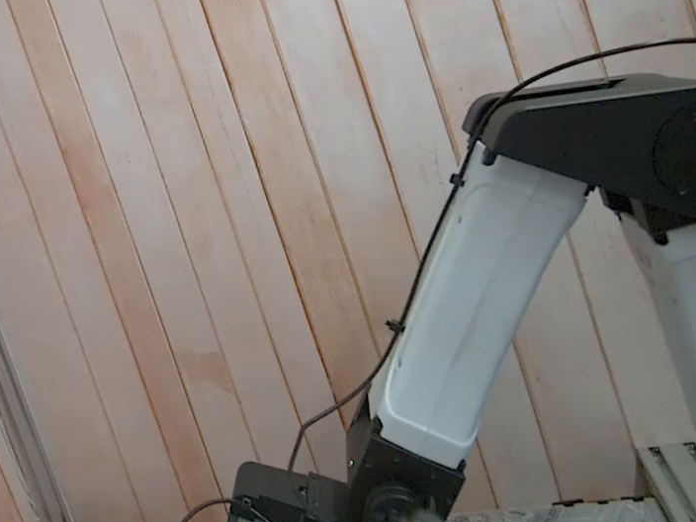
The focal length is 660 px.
- Give me the direct distance from pixel column 431, row 173 to pixel column 289, row 517. Use centimetres.
- 39.5 centimetres
- distance from pixel column 271, row 366 to pixel column 639, row 229 (centimetres)?
- 47.5 centimetres
- Tell me the distance from the viewpoint to pixel column 191, row 204. Use centimetres.
- 78.1 centimetres
